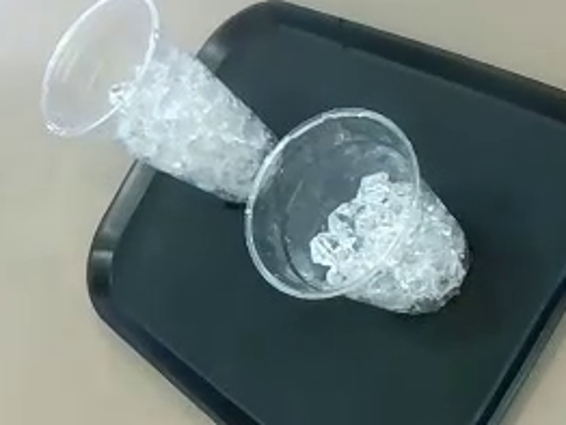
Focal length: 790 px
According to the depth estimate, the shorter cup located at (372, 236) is 37 cm from the camera.
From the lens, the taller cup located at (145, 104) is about 43 cm away.
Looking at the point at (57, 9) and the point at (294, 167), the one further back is the point at (57, 9).
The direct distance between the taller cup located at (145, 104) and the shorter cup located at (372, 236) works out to 15 cm.
